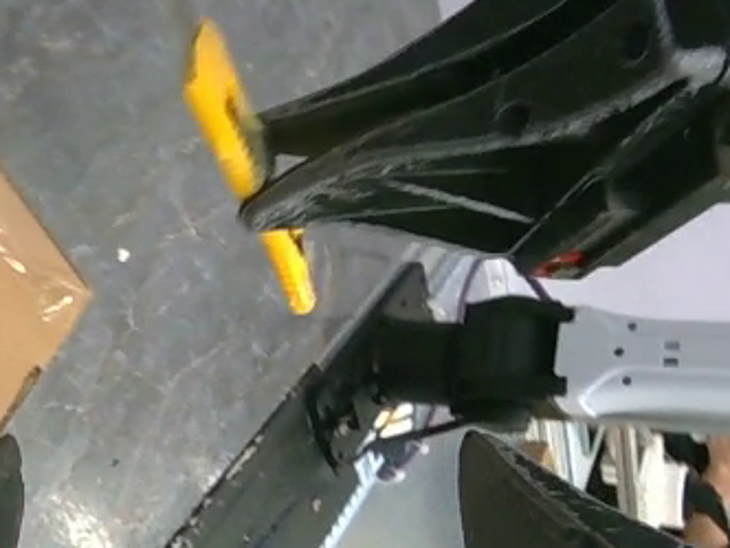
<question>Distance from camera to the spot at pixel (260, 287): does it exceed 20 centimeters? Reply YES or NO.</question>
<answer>YES.</answer>
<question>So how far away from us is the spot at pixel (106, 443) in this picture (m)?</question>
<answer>I'd estimate 0.401 meters.</answer>
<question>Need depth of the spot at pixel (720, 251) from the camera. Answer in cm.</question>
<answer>Somewhere near 84.7 centimeters.</answer>
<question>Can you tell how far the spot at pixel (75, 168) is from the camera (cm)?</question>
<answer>Estimated at 38.4 centimeters.</answer>
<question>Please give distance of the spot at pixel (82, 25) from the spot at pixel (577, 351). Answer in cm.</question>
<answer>Somewhere around 34.8 centimeters.</answer>
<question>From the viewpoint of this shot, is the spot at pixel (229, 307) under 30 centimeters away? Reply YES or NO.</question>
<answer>NO.</answer>
